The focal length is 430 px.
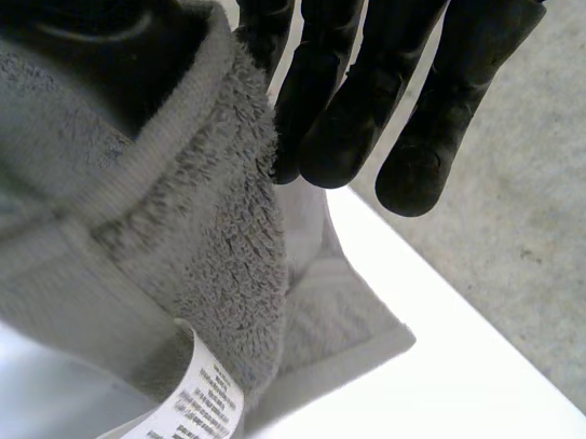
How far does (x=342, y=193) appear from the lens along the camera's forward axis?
2.115ft

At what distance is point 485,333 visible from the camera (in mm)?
574

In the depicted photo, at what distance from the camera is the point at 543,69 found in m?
0.568

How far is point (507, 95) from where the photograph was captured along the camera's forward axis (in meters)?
0.589

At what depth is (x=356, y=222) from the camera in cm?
58.4

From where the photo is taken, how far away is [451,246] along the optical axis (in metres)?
0.642

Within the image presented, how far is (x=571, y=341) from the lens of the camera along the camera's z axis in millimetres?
586

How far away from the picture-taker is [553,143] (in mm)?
571

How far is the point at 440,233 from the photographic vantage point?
0.646 meters

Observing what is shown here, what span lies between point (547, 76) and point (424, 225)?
25.5cm

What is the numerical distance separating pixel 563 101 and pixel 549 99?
0.016 m

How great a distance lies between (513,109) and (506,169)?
0.269 feet

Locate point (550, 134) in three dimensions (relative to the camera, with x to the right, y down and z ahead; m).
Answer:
(0.340, -0.113, 0.572)

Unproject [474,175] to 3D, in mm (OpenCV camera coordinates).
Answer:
(259, -63, 618)

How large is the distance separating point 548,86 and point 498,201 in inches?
6.35

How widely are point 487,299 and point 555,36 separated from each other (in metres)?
0.365

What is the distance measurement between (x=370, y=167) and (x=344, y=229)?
0.595 ft

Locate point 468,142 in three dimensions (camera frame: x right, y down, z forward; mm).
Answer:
(251, -110, 616)
